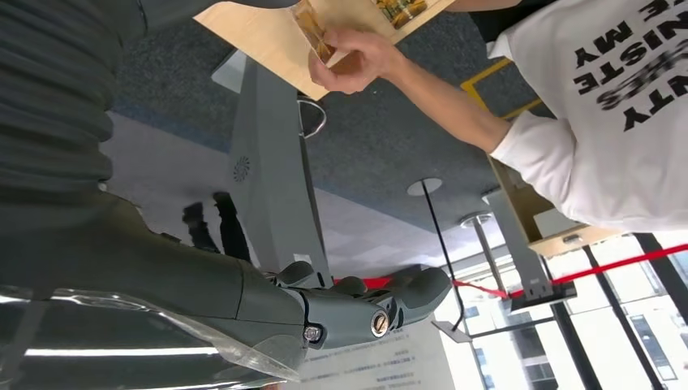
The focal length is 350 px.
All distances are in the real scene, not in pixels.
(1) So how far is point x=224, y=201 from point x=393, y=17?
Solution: 82.5 inches
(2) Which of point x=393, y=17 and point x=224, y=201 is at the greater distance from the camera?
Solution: point x=224, y=201
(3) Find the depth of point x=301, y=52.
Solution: 20.4 inches
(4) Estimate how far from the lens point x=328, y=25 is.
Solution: 19.0 inches
